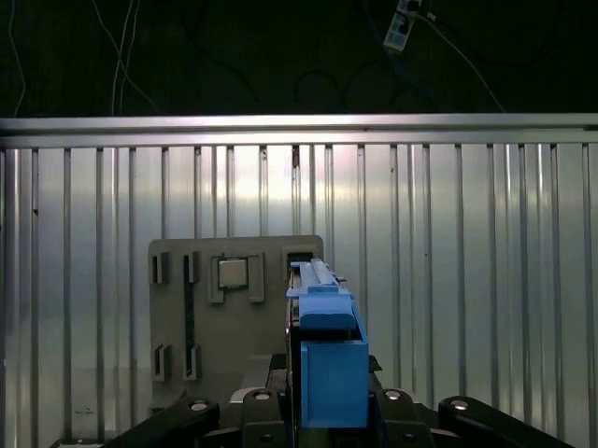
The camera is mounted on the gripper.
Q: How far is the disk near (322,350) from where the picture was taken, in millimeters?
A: 114 mm.
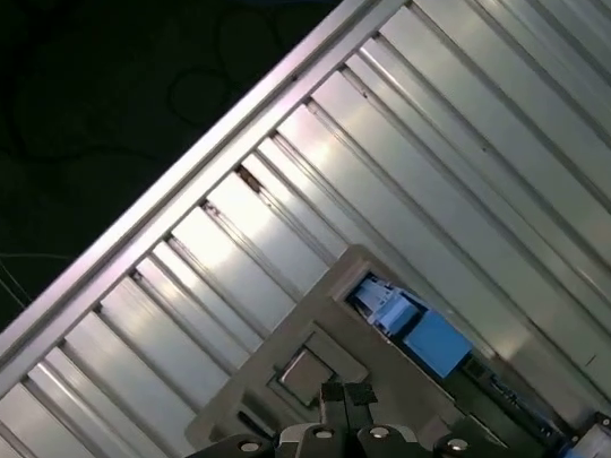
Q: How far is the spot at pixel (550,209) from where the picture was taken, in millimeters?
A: 373 mm.
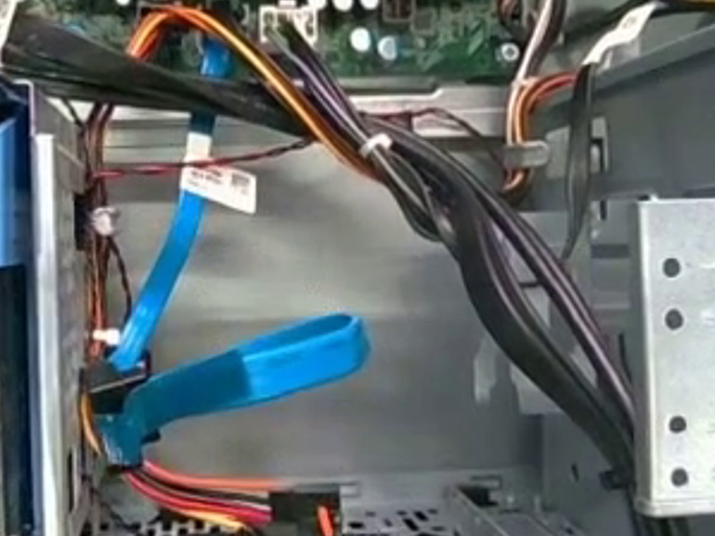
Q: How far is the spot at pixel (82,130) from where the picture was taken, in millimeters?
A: 259 mm.
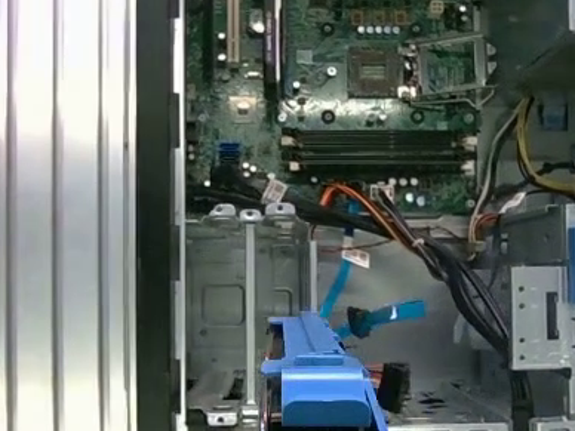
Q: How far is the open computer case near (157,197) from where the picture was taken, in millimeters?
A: 332 mm.
